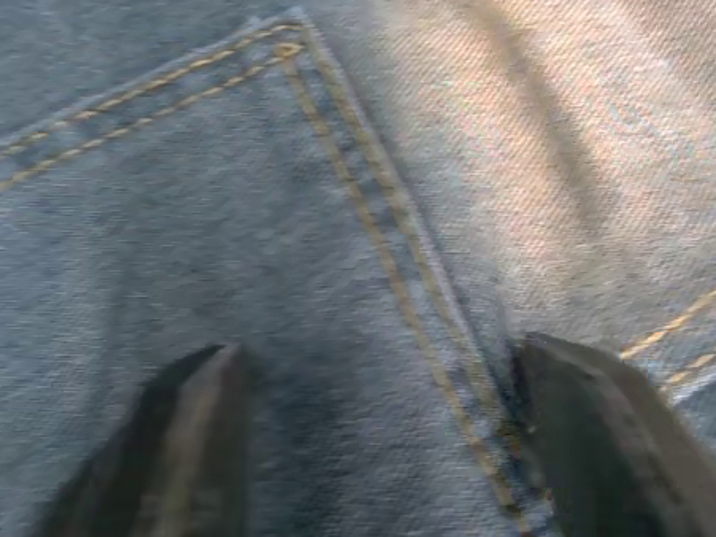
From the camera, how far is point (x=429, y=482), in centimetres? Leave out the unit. 9.1
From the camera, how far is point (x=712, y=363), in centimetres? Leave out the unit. 10.0
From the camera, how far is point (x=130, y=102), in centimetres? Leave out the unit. 11.9
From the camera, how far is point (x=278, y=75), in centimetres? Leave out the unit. 12.0
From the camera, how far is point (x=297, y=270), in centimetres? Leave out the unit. 10.7
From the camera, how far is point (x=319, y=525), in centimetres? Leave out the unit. 8.7
